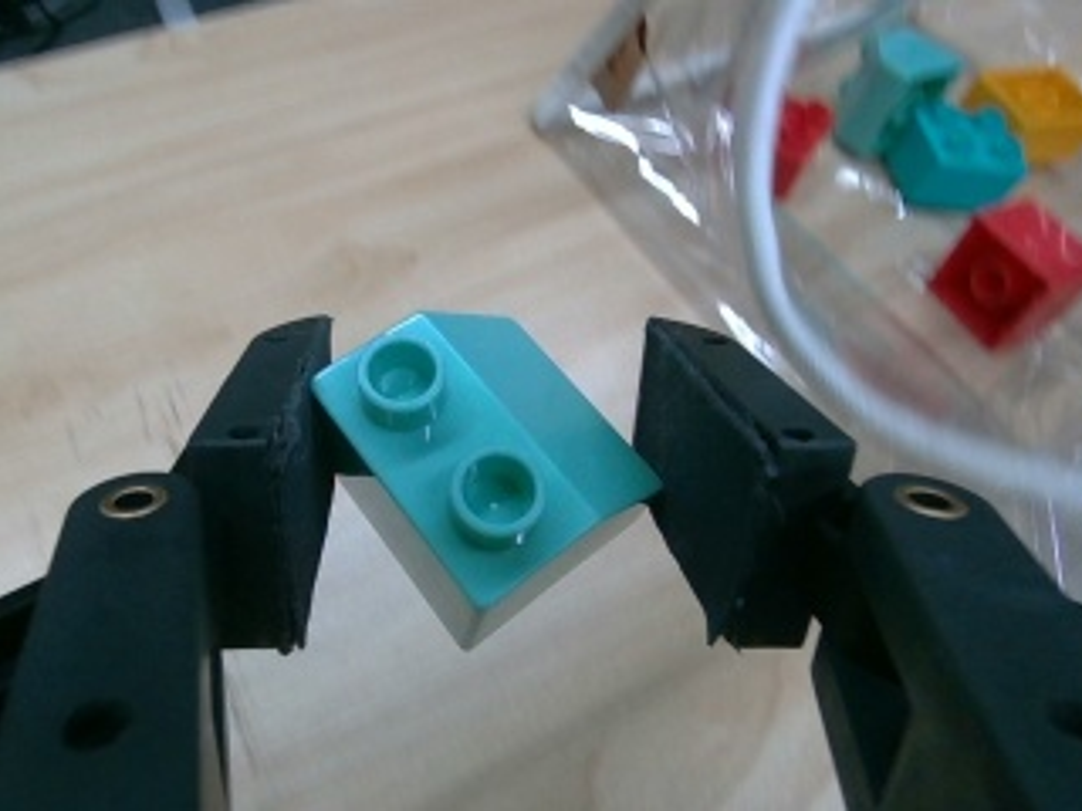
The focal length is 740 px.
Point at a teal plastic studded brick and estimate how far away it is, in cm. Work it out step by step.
Location: (958, 157)
Opposite edges: (951, 206), (959, 108)
Span in the image = √((959 - 951)² + (206 - 108)²) = 98 px
True span ≈ 3.4 cm
Depth = focal length · true span / span in the image = 740 · 3.4 / 98 = 25.7 cm
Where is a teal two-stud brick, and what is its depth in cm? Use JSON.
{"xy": [498, 484], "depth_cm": 9.2}
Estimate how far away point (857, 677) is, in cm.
7.0
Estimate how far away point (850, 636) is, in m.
0.073
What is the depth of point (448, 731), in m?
0.165
